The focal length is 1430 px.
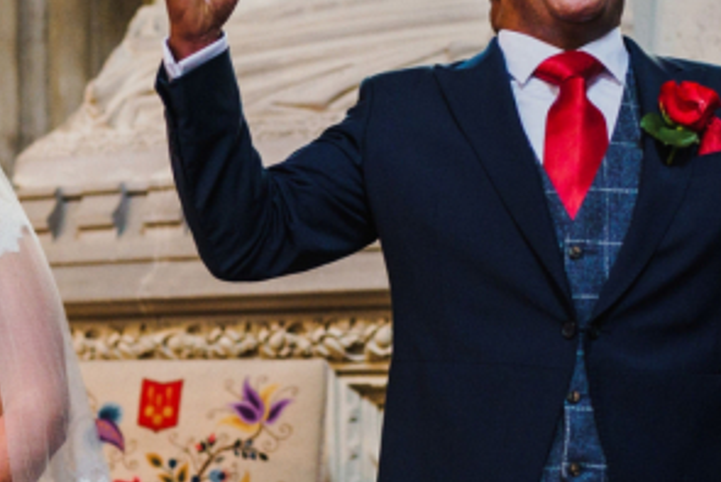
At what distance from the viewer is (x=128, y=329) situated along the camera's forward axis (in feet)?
10.7

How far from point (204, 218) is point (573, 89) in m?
0.44

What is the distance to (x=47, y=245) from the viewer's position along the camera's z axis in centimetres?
348

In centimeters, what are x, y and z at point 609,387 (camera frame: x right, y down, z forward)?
(25, 15, 148)

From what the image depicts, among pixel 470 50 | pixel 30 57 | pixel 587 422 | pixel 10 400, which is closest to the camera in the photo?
pixel 587 422

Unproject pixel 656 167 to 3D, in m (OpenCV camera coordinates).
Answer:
(0.32, -0.08, 1.56)

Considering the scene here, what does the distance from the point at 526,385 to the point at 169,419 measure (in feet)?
4.72

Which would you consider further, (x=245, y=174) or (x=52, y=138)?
(x=52, y=138)

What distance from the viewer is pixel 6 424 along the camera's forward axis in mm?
1935

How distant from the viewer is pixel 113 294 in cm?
321

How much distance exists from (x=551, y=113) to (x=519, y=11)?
5.7 inches

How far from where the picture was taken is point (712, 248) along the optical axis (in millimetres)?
1530

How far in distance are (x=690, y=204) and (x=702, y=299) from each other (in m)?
0.10

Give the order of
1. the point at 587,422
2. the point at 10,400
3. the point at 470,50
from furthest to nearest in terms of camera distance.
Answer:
the point at 470,50, the point at 10,400, the point at 587,422

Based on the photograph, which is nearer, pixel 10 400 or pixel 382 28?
pixel 10 400

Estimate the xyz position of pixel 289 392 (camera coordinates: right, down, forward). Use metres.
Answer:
(-0.14, 0.29, 2.73)

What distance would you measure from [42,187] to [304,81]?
739 mm

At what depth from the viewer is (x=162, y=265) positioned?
10.6 ft

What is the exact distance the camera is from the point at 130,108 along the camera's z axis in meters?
3.97

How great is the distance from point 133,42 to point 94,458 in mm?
2449

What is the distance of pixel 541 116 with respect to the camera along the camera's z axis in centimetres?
165

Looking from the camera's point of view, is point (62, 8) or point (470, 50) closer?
point (470, 50)

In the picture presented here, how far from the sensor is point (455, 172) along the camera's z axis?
5.21ft
